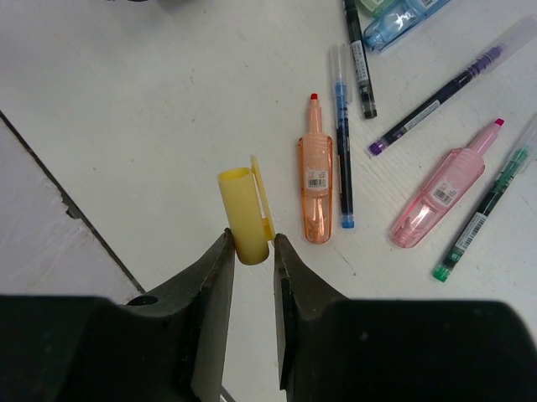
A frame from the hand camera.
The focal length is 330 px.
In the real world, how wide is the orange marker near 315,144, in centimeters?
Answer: around 2.4 cm
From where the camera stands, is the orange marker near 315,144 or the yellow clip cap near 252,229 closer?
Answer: the yellow clip cap
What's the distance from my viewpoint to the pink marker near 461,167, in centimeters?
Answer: around 23.7 cm
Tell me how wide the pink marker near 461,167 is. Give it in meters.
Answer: around 0.026 m
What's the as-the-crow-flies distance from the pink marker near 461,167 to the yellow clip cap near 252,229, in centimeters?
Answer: around 18.2 cm
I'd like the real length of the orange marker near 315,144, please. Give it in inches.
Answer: around 4.6 in
